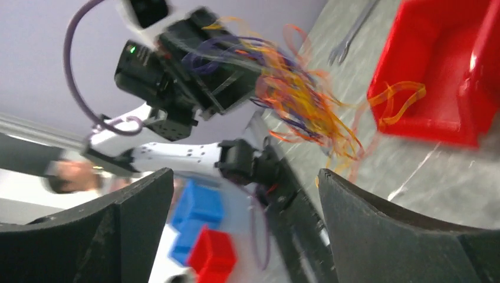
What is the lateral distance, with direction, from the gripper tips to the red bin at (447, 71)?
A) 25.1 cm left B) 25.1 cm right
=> B)
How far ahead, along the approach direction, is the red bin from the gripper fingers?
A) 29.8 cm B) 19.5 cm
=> B)
